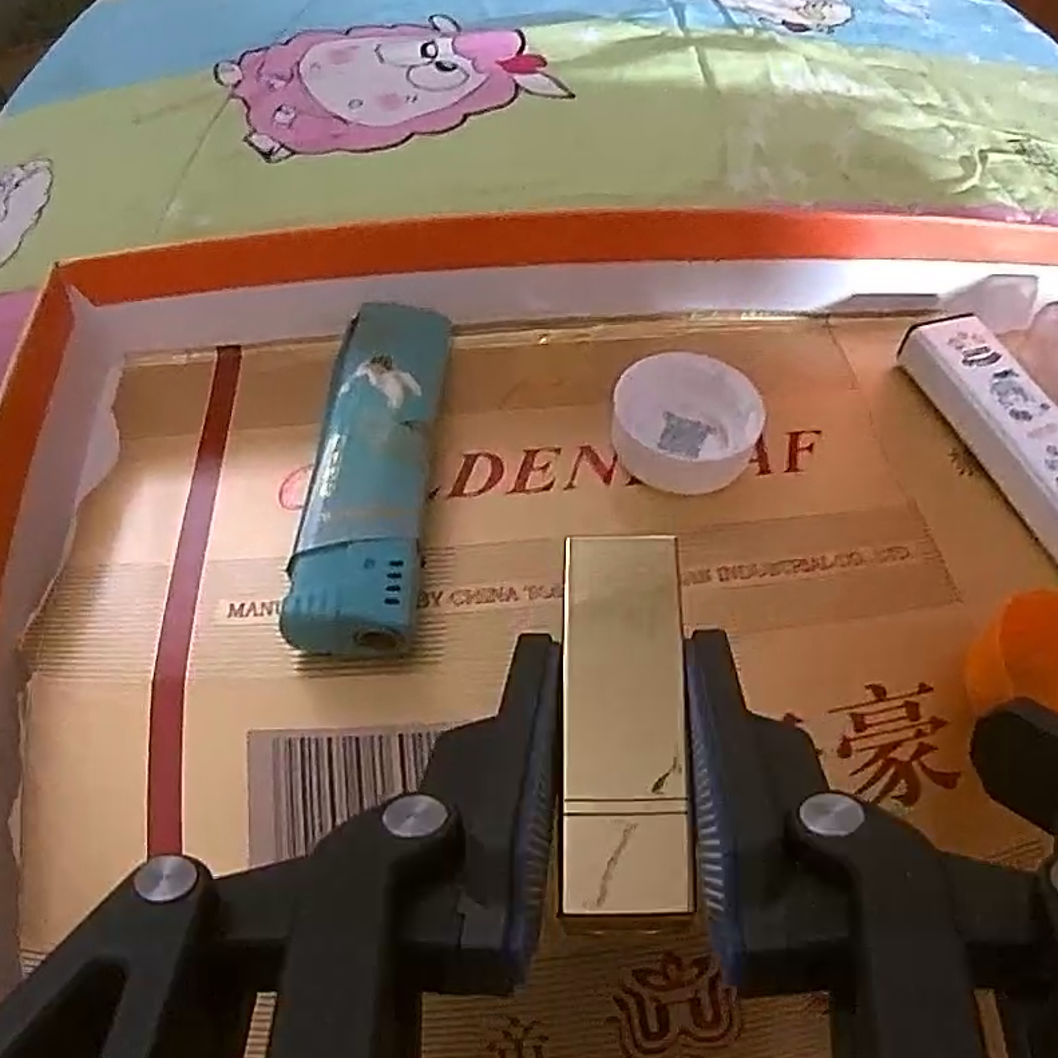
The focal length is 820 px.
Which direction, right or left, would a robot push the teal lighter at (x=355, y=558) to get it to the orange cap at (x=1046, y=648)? right
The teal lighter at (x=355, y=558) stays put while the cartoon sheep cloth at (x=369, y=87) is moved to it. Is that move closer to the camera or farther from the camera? closer
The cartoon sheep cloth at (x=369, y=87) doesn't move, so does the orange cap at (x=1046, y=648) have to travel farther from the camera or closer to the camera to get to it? farther
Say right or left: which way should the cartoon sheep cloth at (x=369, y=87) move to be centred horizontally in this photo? right
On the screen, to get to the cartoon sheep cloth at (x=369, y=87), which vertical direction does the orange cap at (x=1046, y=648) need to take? up
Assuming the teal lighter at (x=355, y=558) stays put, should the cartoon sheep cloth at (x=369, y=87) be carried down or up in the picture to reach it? down
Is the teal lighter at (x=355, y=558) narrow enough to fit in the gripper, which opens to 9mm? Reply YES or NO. NO
